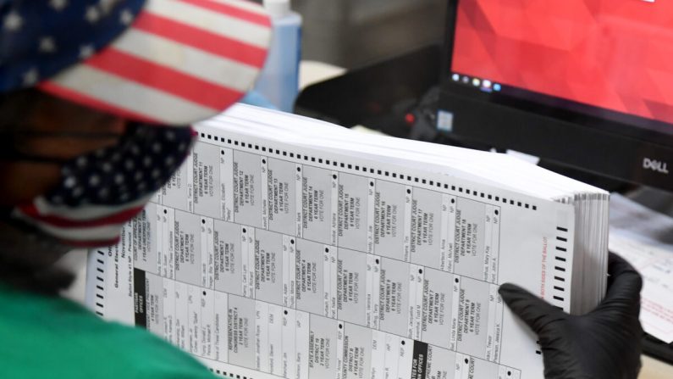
What's the distance from my viewpoint to the american flag face mask at [108, 186]? Round it. Answer: About 3 feet.
In this image, is pixel [492, 316] over 10 feet away from the camera? Answer: No.
Pixel [124, 16] to pixel [492, 316], how far? Round it. Answer: About 2 feet.
Depth to pixel [124, 16], please. Round it. Answer: About 3 feet.
the camera and pixel [427, 183] less than 1.9 feet apart? Answer: No.
Camera distance of pixel [478, 257]? Round it. Answer: About 4 feet.
